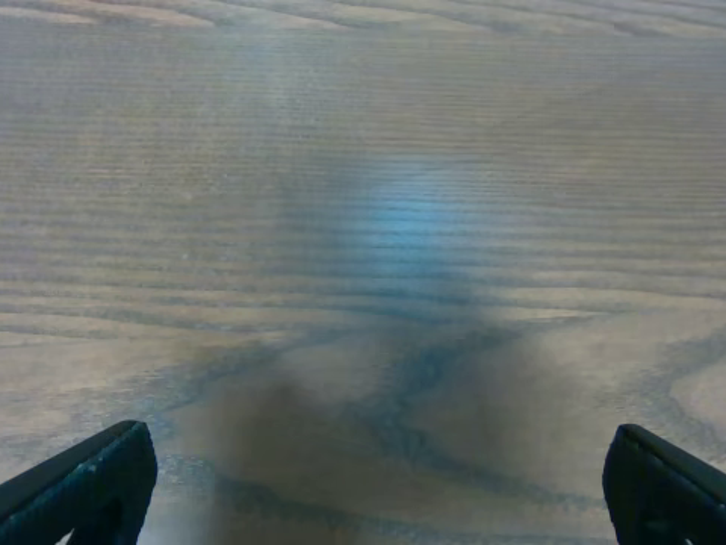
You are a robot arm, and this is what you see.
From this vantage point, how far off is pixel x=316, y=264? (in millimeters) ~212 millimeters
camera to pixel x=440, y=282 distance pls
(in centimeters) ~21.2 centimeters
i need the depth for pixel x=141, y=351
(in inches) ~7.5 inches
